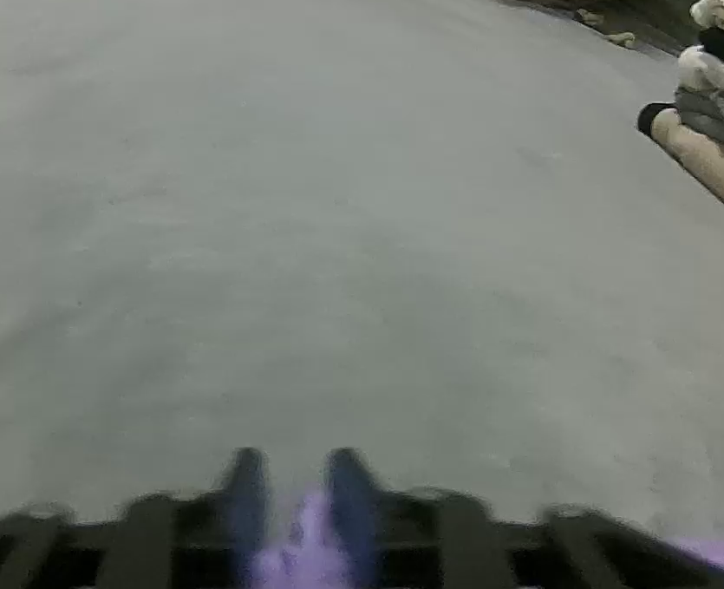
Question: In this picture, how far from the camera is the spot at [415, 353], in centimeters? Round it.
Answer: Around 22 cm.

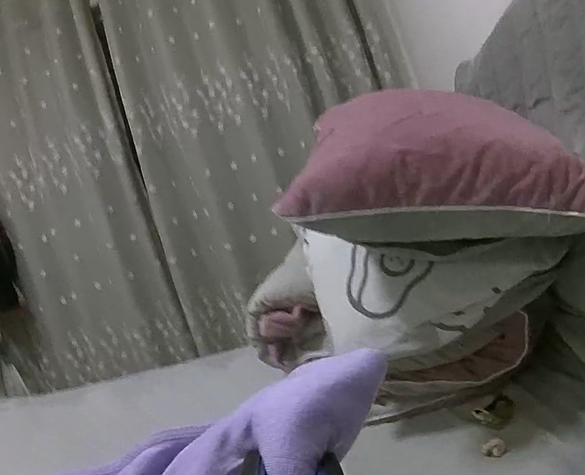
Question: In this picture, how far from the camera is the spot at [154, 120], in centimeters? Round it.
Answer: Around 252 cm.

